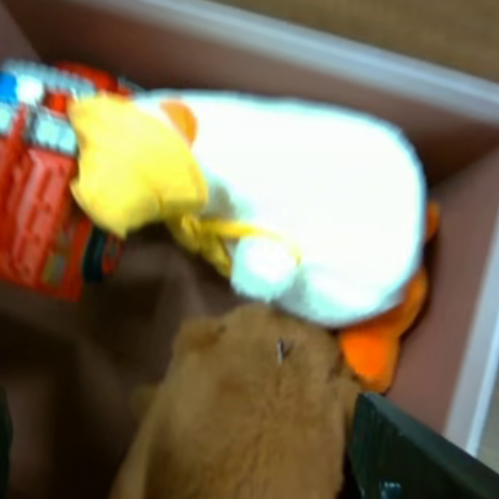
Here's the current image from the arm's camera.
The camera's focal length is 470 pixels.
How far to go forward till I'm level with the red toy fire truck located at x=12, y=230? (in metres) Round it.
About 0.07 metres
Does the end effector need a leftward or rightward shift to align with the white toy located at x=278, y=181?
Right
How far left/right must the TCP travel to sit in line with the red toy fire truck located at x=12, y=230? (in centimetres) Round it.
Left 6 centimetres
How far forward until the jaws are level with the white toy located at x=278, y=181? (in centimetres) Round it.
About 7 centimetres
